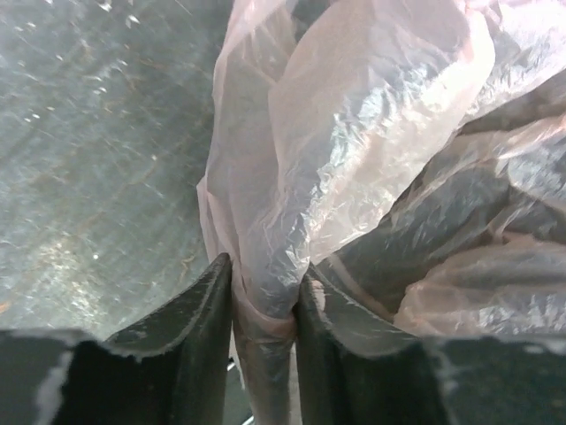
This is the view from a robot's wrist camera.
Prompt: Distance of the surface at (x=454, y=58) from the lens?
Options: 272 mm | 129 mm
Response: 129 mm

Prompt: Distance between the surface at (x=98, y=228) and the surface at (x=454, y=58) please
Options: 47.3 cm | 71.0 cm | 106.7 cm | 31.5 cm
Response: 31.5 cm

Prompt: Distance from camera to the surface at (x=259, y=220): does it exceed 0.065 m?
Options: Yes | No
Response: Yes

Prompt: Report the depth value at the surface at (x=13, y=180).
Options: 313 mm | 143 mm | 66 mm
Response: 313 mm

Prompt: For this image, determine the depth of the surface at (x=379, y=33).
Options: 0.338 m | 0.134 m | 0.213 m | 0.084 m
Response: 0.134 m

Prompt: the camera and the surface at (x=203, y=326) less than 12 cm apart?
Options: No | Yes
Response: Yes

